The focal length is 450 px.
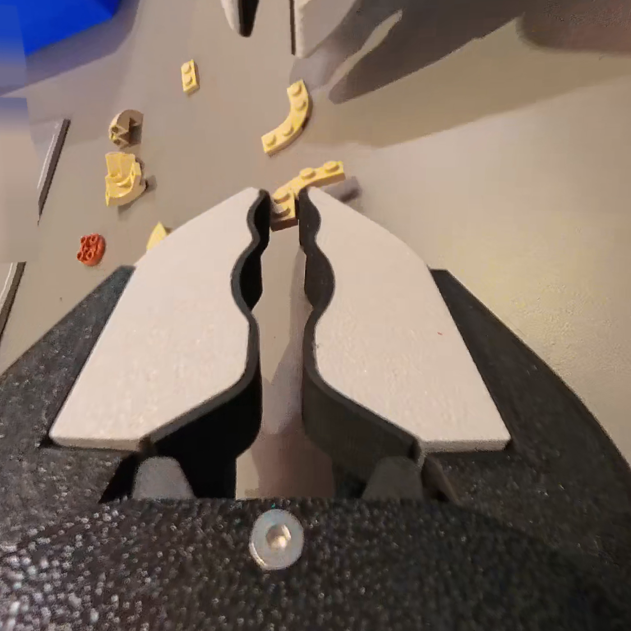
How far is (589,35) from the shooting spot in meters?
0.125

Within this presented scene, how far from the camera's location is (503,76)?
13.5 cm

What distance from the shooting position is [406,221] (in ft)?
0.472

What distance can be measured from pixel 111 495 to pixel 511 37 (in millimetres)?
161

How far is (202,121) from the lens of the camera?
0.195 metres

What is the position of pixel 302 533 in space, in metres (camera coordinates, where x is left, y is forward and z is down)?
(0.002, 0.056, 0.023)

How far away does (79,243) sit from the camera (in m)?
0.223

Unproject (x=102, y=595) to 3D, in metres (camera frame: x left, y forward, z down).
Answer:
(0.021, 0.050, 0.027)

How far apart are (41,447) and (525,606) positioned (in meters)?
0.060

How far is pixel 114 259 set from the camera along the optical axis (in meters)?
0.208

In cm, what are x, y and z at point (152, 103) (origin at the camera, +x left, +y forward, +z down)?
(8.6, 21.5, -11.3)

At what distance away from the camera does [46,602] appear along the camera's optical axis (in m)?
0.049

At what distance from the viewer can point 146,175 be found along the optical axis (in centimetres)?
20.7

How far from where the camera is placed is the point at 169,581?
51mm
